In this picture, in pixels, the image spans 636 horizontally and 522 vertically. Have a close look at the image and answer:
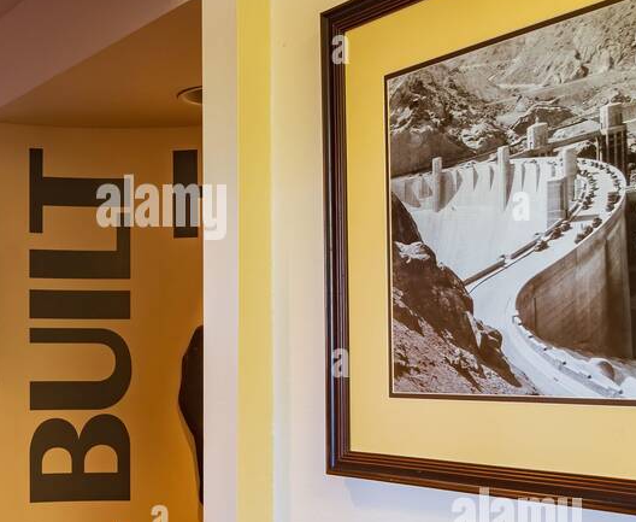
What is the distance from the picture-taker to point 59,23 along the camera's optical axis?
10.3ft

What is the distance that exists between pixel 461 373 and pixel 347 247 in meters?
0.32

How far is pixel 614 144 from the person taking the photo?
139 cm

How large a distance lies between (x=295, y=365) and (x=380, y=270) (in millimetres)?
296

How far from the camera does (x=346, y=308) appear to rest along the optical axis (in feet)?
5.97

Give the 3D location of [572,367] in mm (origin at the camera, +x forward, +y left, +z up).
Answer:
(1439, -307, -130)

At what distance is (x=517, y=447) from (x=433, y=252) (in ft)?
1.00

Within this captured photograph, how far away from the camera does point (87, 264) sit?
394 cm

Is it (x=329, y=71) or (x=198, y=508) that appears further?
(x=198, y=508)

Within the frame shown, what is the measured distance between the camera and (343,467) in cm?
180

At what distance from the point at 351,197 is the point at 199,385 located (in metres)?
2.40

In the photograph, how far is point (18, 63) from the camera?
11.1 ft

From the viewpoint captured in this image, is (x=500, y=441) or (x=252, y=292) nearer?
(x=500, y=441)

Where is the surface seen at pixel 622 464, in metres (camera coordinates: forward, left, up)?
(1.38, -0.35, -0.24)

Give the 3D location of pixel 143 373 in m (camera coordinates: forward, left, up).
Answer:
(3.99, 0.62, -0.40)

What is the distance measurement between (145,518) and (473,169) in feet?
8.90

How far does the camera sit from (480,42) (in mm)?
1595

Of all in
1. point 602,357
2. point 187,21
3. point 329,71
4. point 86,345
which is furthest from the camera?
point 86,345

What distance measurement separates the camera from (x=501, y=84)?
5.10 ft

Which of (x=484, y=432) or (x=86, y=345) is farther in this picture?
(x=86, y=345)

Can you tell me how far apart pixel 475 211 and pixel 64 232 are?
256 centimetres

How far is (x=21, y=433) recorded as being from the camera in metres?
3.76

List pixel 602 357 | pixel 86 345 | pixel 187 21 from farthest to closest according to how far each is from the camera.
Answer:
pixel 86 345, pixel 187 21, pixel 602 357
